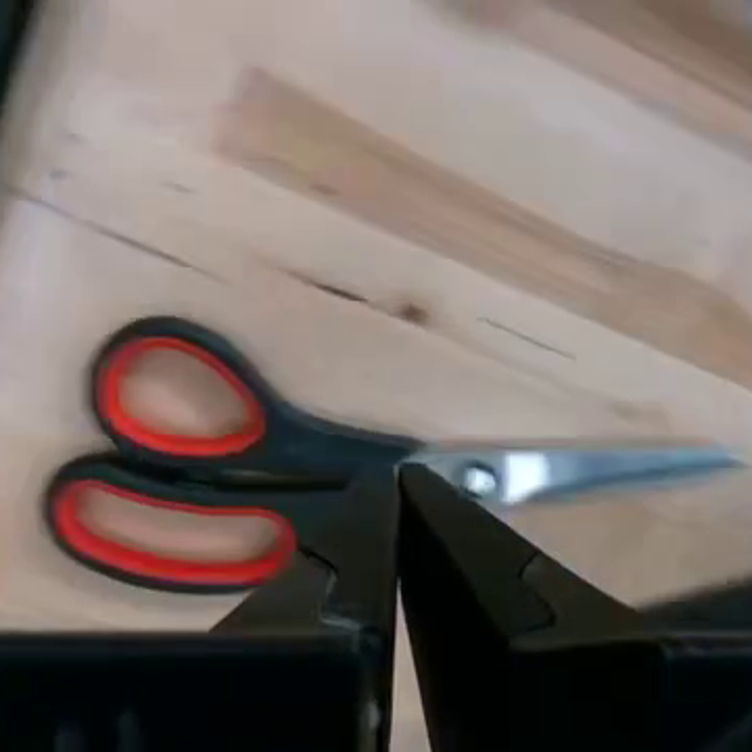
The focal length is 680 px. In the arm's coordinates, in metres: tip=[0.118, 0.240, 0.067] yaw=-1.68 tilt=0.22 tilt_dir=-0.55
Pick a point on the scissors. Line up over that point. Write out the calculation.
Scissors: at (280, 479)
Where the gripper would land: (359, 409)
Error right in the image ≈ -0.021 m
Error up in the image ≈ -0.017 m
Image right, in the arm's axes = (cos(yaw), sin(yaw)) = (cos(-1.68), sin(-1.68)) = (-0.109, -0.994)
Image up, in the arm's axes = (-sin(yaw), cos(yaw)) = (0.994, -0.109)
Move = error right × image right + error up × image up = -0.021 × (-0.109, -0.994) + (-0.017) × (0.994, -0.109) = (-0.015, 0.023) m
New position = tip + move = (0.118, 0.240) + (-0.015, 0.023) = (0.103, 0.263) m
Length of the move = √((-0.015)² + 0.023²) = 0.027 m
Lined up to begin with (within 0.02 m)? 0.027 ≥ 0.02, so no
